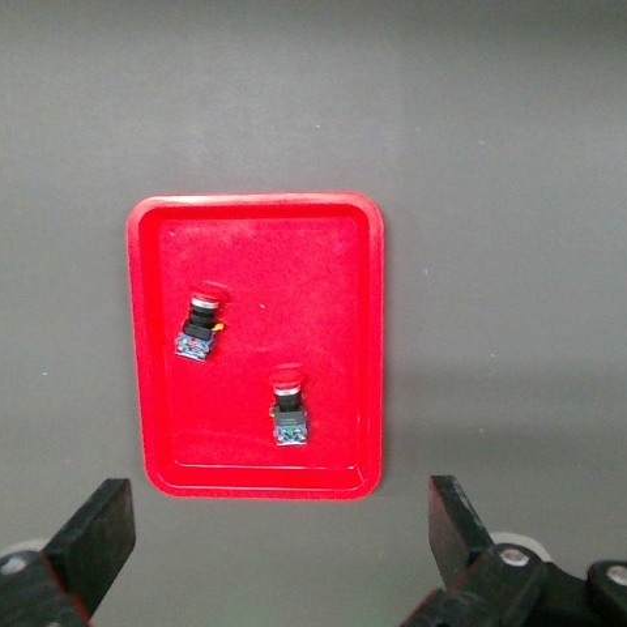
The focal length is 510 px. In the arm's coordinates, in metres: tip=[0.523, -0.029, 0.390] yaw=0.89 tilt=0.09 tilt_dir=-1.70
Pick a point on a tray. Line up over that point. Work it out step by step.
Tray: at (291, 261)
Where the gripper would land: (332, 327)
Offset right in the image ≈ -0.042 m
Offset up in the image ≈ 0.072 m
Image right, in the arm's axes = (cos(yaw), sin(yaw)) = (cos(0.89), sin(0.89)) = (0.629, 0.777)
Image up, in the arm's axes = (-sin(yaw), cos(yaw)) = (-0.777, 0.629)
Move = offset right * image right + offset up * image up = -0.042 * (0.629, 0.777) + 0.072 * (-0.777, 0.629) = (-0.082, 0.013) m
Goal = tip + move = (0.523, -0.029) + (-0.082, 0.013) = (0.441, -0.016) m
Length of the move = sqrt((-0.082)^2 + 0.013^2) = 0.083 m
Lined up to begin with (within 0.02 m)? 0.083 >= 0.02, so no
